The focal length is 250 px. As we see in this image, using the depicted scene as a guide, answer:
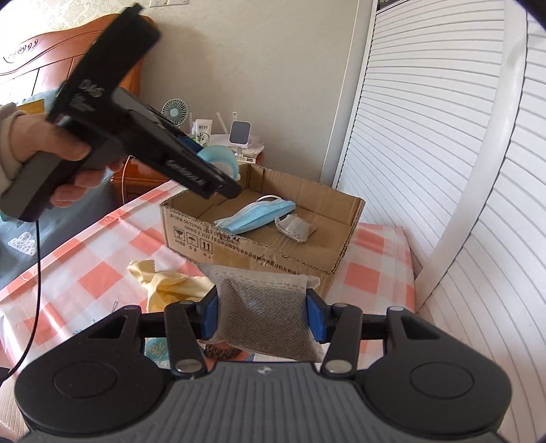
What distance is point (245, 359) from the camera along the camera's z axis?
0.25m

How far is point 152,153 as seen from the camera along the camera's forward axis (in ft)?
0.47

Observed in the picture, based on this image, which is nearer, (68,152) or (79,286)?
(68,152)

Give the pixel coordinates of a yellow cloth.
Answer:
(163, 283)

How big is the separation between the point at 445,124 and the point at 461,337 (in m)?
0.40

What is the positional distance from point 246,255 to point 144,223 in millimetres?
237

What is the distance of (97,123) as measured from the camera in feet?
0.38

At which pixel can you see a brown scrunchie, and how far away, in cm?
(218, 349), 24.8 cm

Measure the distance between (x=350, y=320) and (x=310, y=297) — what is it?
3.7 centimetres

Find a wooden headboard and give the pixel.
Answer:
(41, 75)

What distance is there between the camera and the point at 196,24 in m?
0.74

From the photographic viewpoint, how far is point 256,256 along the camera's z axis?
299 millimetres

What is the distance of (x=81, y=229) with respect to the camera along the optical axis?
1.946 feet

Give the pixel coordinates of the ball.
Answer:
(220, 160)

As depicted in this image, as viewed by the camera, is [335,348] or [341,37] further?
[341,37]

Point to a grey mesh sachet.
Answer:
[264,313]

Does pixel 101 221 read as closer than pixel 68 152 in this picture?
No

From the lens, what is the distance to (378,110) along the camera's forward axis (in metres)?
0.69

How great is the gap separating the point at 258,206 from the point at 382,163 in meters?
0.45

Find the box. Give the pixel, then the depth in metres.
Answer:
(259, 248), 0.291 metres

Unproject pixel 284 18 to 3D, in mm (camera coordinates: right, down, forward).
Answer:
(82, -850, 736)

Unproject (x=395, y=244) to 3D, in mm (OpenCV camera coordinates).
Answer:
(267, 23, 470)

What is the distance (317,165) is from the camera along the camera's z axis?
3.624 ft
